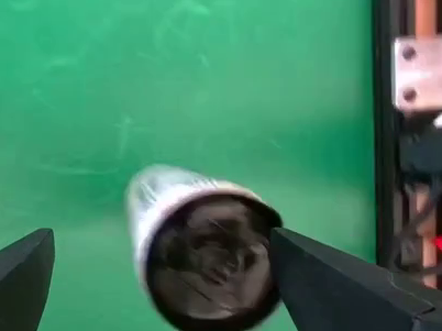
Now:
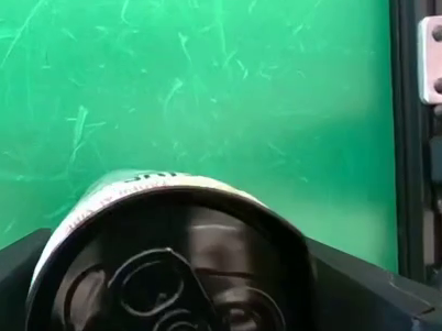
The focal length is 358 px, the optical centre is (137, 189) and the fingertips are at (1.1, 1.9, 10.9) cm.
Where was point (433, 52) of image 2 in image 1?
[403, 67]
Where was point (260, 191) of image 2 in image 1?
[263, 178]
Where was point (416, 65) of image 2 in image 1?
[389, 77]
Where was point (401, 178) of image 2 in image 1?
[378, 166]
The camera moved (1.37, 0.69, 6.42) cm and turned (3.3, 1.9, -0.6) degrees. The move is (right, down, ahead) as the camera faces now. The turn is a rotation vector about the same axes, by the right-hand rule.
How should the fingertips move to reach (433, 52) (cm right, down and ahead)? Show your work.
Match in image 1: (403, 67)
Lens distortion: small
With the camera's turn undone = (403, 67) rotated by (-3.3, -1.9, 0.6) degrees = (382, 95)
Parallax in x = 382 - 433 = -51 px
Pixels from centre = 382 - 137 = 245 px
Depth = (focal length * move right - pixels from centre * move ahead) / parallax = (358 * 1.37 - 245 * 6.42) / (-51) = (490.46 - 1572.9) / (-51) = -1082.44 / (-51) = 21.2 cm
Right of the camera ~ 17.8 cm
Down from the camera ~ -8.2 cm
Offset = (right, down, depth) - fingertips = (17.8, -8.2, 21.2) - (1.1, 1.9, 10.9) = (16.7, -10.1, 10.3) cm
Is that point where the fingertips would close? no
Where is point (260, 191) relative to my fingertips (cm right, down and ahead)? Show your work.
Match in image 1: (263, 178)
Lens distortion: small
With the camera's turn undone = (263, 178) rotated by (-3.3, -1.9, 0.6) degrees = (250, 200)
Parallax in x = 250 - 260 = -10 px
Pixels from centre = 250 - 137 = 113 px
Depth = (focal length * move right - pixels from centre * move ahead) / parallax = (358 * 1.37 - 113 * 6.42) / (-10) = (490.46 - 725.46) / (-10) = -235 / (-10) = 23.5 cm
Right of the camera = (x - centre x) * depth / focal length = (260 - 137) * 23.5 / 358 = 8.1 cm
Down from the camera = (y - centre y) * depth / focal length = (191 - 189) * 23.5 / 358 = 0.1 cm
Offset = (right, down, depth) - fingertips = (8.1, 0.1, 23.5) - (1.1, 1.9, 10.9) = (7.0, -1.8, 12.6) cm
Is that point where the fingertips would close? no
